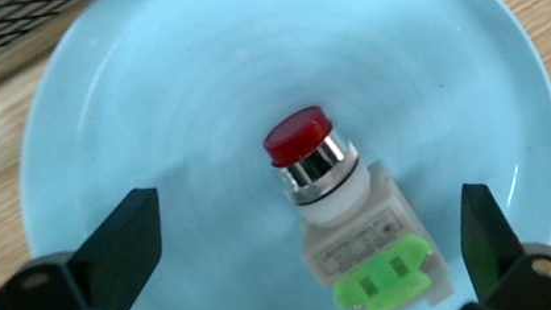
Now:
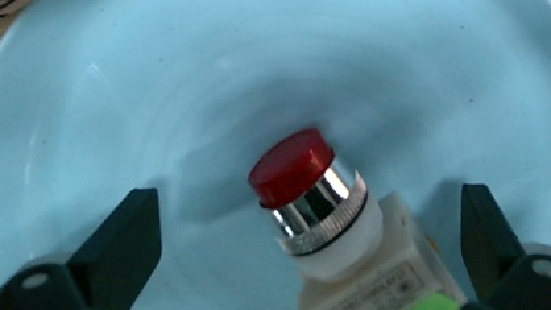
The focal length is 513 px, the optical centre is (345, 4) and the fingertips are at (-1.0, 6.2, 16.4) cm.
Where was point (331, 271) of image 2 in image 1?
[328, 217]
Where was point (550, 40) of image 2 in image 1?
[504, 38]
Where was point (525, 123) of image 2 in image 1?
[484, 105]
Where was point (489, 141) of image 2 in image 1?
[455, 119]
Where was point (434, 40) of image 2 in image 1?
[412, 36]
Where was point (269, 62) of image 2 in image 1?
[279, 52]
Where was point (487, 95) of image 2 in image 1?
[454, 82]
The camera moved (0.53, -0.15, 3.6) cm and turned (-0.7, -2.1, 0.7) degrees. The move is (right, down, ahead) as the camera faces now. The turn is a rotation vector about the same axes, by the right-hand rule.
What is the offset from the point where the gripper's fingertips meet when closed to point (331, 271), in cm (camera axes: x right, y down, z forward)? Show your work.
Match in image 1: (328, 217)
Lens distortion: small
Without the rotation = (328, 217) rotated by (0.7, 2.1, -0.7) degrees = (349, 210)
Parallax in y = 210 - 271 = -61 px
Pixels from centre = 210 - 4 = 206 px
Depth = (focal length * move down - pixels from centre * move ahead) / parallax = (513 * (-0.15) - 206 * 3.6) / (-61) = (-76.95 - 741.6) / (-61) = -818.55 / (-61) = 13.4 cm
Right of the camera = (x - centre x) * depth / focal length = (331 - 345) * 13.4 / 513 = -0.4 cm
Down from the camera = (y - centre y) * depth / focal length = (271 - 4) * 13.4 / 513 = 7.0 cm
Offset = (right, down, depth) - fingertips = (-0.4, 7.0, 13.4) - (-1.0, 6.2, 16.4) = (0.6, 0.8, -3.0) cm
Is that point where the fingertips would close? maybe
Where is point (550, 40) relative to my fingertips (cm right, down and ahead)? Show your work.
Match in image 1: (504, 38)
Lens distortion: small
Without the rotation = (504, 38) rotated by (0.7, 2.1, -0.7) degrees = (525, 30)
Parallax in x = 525 - 550 = -25 px
Pixels from centre = 525 - 345 = 180 px
Depth = (focal length * move right - pixels from centre * move ahead) / parallax = (513 * 0.53 - 180 * 3.6) / (-25) = (271.89 - 648) / (-25) = -376.11 / (-25) = 15.0 cm
Right of the camera = (x - centre x) * depth / focal length = (550 - 345) * 15.0 / 513 = 6.0 cm
Down from the camera = (y - centre y) * depth / focal length = (40 - 4) * 15.0 / 513 = 1.1 cm
Offset = (right, down, depth) - fingertips = (6.0, 1.1, 15.0) - (-1.0, 6.2, 16.4) = (7.0, -5.1, -1.4) cm
Is that point where the fingertips would close? no
